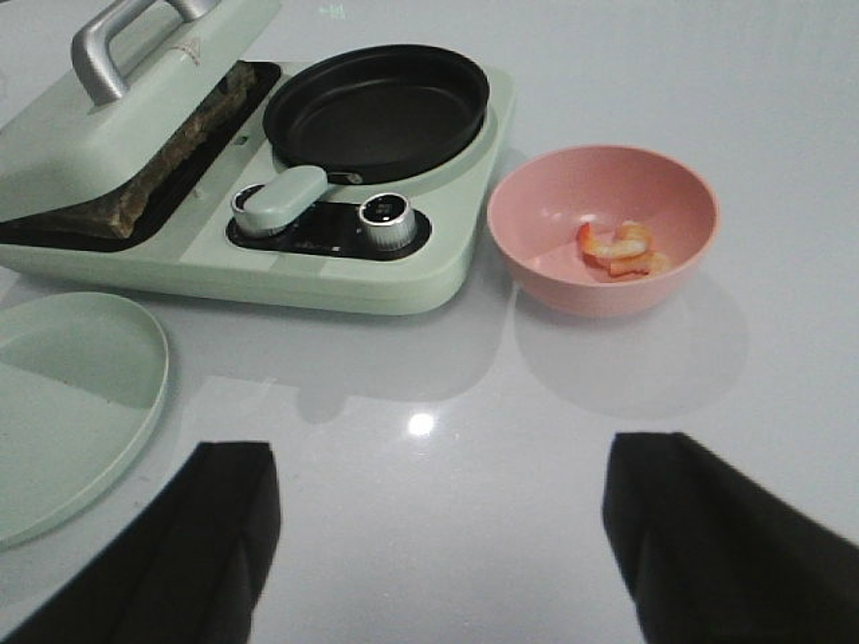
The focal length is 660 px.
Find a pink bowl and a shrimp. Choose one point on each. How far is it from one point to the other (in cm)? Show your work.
Pink bowl: pixel (604, 289), depth ~ 35.0 cm
Shrimp: pixel (620, 250), depth ~ 40.8 cm
Difference in the image plane ~ 3.6 cm
Depth difference = 40.8 - 35.0 = 5.8 cm
Total distance = sqrt(difference in the image plane**2 + depth difference**2) = sqrt(3.6**2 + 5.8**2) = 6.8 cm
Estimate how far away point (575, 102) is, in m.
0.586
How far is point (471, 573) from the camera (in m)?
0.315
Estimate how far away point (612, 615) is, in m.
0.294
